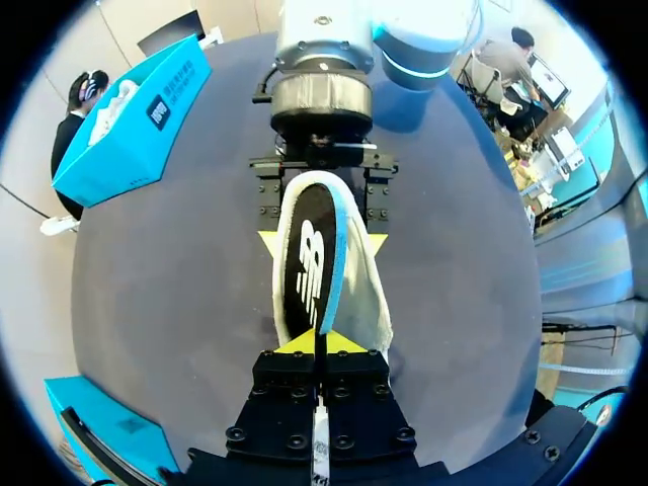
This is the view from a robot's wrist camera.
Estimate depth: pixel [404, 179].
(A) 20.4 in (B) 10.4 in (C) 5.3 in
B
Between pixel [324, 107] and pixel [174, 246], which is nearer the lens?
(A) pixel [174, 246] (B) pixel [324, 107]
B
the camera and pixel [242, 166] more than 6 in apart?
(A) No (B) Yes
B
From this vantage point, how far off is pixel [476, 203]?
(A) 10.1 in (B) 14.5 in (C) 20.7 in
A
Estimate depth: pixel [426, 336].
(A) 5.5 in (B) 8.4 in
B
What's the z-distance of pixel [185, 407] from the camera?
(A) 3.3 in (B) 1.5 in (C) 7.3 in
C
Tell me the distance between pixel [404, 179] and pixel [242, 166].
(A) 4.3 in (B) 8.8 in (C) 18.1 in (D) 37.2 in
B
